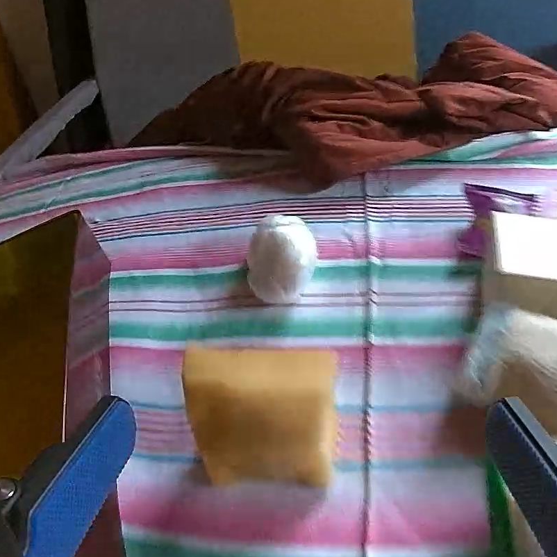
**Question:** In a camera coordinate system whose z axis points into the scene, would the white ball @ [283, 255] sit at a higher z than the yellow sponge @ [260, 412]?
**Answer:** yes

**Question:** Zoomed in at the bottom of this image and scrolling up, which of the white ball @ [283, 255] or the yellow sponge @ [260, 412] comes into view first?
**Answer:** the yellow sponge

